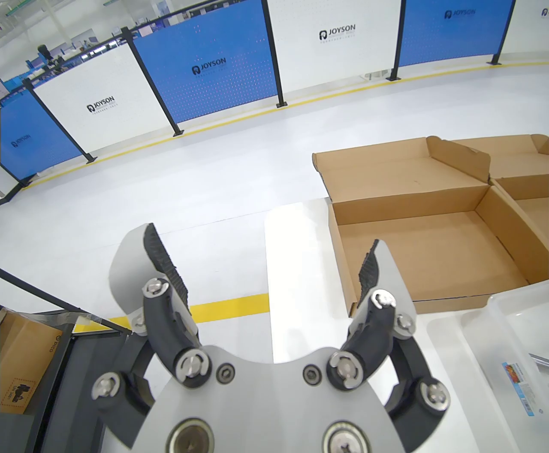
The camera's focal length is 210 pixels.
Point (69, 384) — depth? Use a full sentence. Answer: In this image, the depth of point (69, 384) is roughly 0.7 meters.
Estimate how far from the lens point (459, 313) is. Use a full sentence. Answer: Relative to the camera, point (459, 313) sits at a depth of 0.3 meters.
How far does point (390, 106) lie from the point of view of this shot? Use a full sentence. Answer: The estimated depth of point (390, 106) from the camera is 2.1 meters.
